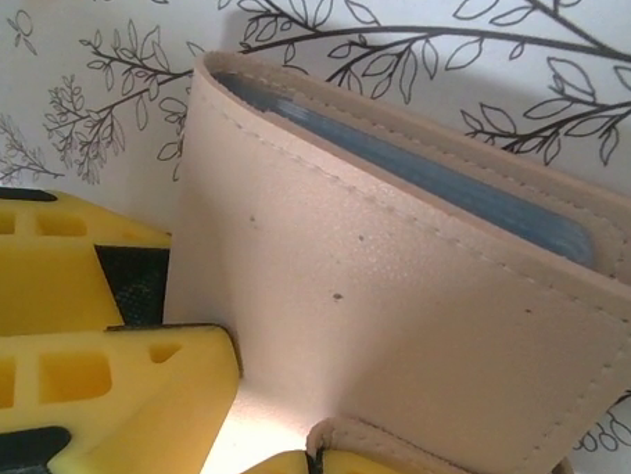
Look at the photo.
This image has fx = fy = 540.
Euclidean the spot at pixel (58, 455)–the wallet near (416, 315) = 0.05 m
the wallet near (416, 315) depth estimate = 0.08 m
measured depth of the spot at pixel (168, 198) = 0.12 m
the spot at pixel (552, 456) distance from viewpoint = 0.07 m
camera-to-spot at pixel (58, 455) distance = 0.07 m
